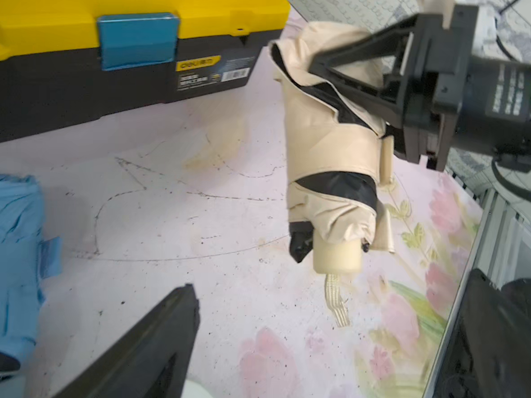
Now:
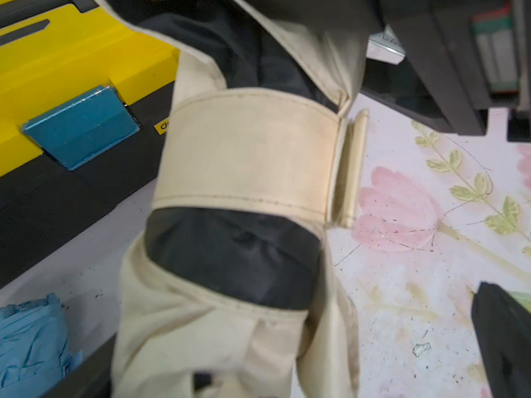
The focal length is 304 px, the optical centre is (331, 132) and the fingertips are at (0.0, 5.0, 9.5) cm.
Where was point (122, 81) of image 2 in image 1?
[186, 18]
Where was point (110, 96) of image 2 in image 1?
[173, 25]
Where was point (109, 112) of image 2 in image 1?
[164, 37]
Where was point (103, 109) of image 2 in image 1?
[162, 32]
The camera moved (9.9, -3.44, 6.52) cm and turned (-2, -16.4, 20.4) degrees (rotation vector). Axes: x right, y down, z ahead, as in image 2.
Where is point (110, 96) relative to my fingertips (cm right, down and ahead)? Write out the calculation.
In image 1: (173, 25)
Lens distortion: small
Without the rotation = (173, 25) rotated by (2, 16.4, -20.4) degrees = (244, 67)
Disparity in x = 244 - 110 = 134 px
Pixels from centre = 244 - 331 = -87 px
Depth = (focal length * move right - pixels from centre * move ahead) / disparity = (304 * 9.9 - (-87) * 6.52) / 134 = (3009.6 - (-567.24)) / 134 = 3576.84 / 134 = 26.7 cm
Right of the camera: about -19.5 cm
Down from the camera: about -3.0 cm
Offset = (right, down, depth) - fingertips = (-19.5, -3.0, 26.7) - (0.0, 5.0, 9.5) = (-19.5, -8.0, 17.2) cm
Is that point where the fingertips would close? no
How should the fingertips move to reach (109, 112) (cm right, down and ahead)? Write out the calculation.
In image 1: (164, 37)
Lens distortion: small
Without the rotation = (164, 37) rotated by (2, 16.4, -20.4) degrees = (241, 80)
Disparity in x = 241 - 109 = 132 px
Pixels from centre = 241 - 331 = -90 px
Depth = (focal length * move right - pixels from centre * move ahead) / disparity = (304 * 9.9 - (-90) * 6.52) / 132 = (3009.6 - (-586.8)) / 132 = 3596.4 / 132 = 27.2 cm
Right of the camera = (x - centre x) * depth / focal length = (109 - 331) * 27.2 / 304 = -19.9 cm
Down from the camera = (y - centre y) * depth / focal length = (112 - 132) * 27.2 / 304 = -1.8 cm
Offset = (right, down, depth) - fingertips = (-19.9, -1.8, 27.2) - (0.0, 5.0, 9.5) = (-19.9, -6.8, 17.7) cm
Is that point where the fingertips would close? no
